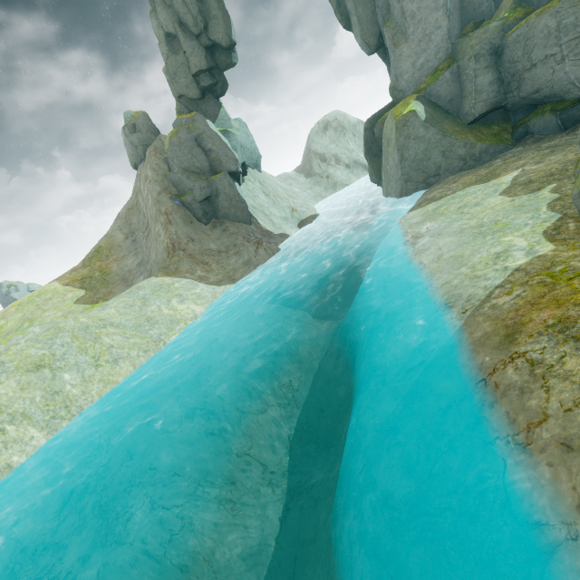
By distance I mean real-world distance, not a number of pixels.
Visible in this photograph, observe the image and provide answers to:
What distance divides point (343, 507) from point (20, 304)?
31.3m

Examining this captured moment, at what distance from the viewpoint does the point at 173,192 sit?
2745 cm

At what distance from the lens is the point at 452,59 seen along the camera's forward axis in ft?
61.0

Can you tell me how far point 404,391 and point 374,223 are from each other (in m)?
24.2

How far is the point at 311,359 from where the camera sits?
17.3 metres

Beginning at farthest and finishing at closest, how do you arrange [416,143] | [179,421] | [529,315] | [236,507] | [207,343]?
[416,143] > [207,343] > [179,421] > [236,507] > [529,315]

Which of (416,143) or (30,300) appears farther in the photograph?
(30,300)

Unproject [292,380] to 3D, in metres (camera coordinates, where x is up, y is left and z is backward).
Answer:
(-5.07, -0.13, -16.31)

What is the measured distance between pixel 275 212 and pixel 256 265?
11.2m

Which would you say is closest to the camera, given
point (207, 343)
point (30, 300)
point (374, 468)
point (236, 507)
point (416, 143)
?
point (374, 468)

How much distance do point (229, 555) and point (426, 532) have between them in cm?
837

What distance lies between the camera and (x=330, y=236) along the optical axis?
30672mm

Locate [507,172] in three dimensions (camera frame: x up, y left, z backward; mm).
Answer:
(5653, -10455, -13969)

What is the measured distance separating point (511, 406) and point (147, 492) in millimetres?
11654

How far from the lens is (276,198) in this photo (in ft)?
112

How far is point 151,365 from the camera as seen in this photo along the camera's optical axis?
1542cm

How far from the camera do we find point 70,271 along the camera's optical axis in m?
29.9

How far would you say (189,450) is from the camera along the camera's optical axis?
12008mm

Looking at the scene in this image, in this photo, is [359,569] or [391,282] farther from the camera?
[391,282]

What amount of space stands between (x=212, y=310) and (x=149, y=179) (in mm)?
17310

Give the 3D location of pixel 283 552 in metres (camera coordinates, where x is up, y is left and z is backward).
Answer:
(-9.00, 0.23, -9.95)

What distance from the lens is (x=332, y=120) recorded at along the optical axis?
5688 centimetres

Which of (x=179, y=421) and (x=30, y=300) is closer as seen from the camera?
(x=179, y=421)
